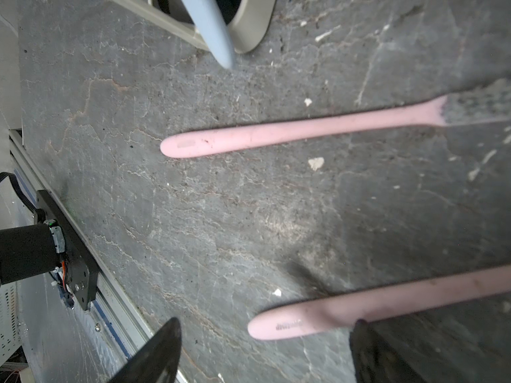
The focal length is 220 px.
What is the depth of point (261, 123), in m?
0.124
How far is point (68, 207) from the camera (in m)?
0.304
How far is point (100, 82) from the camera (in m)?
0.216
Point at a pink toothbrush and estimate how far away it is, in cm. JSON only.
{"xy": [312, 317], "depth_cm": 11.5}
